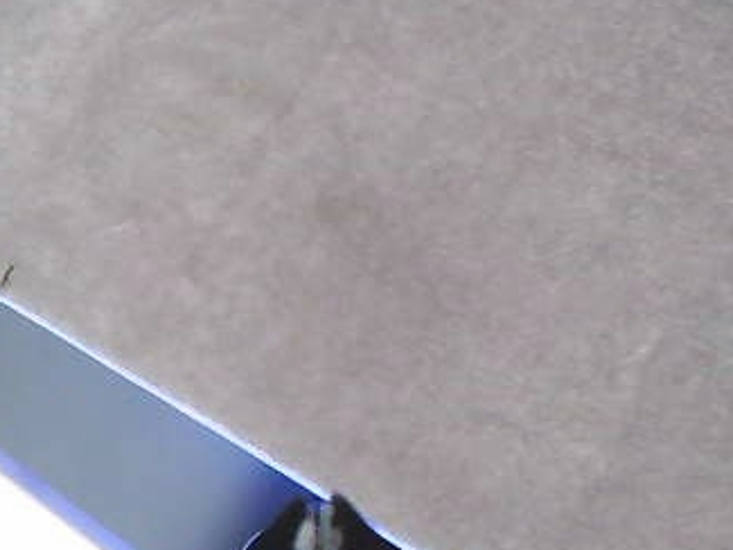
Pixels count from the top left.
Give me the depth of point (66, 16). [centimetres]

39.2 centimetres

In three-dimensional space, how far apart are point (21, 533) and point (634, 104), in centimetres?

23.9 centimetres

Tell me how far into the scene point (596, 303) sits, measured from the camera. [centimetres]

28.8 centimetres

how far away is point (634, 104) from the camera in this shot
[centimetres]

30.1 centimetres

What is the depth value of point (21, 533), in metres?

0.335 metres

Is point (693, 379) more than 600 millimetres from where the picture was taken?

no

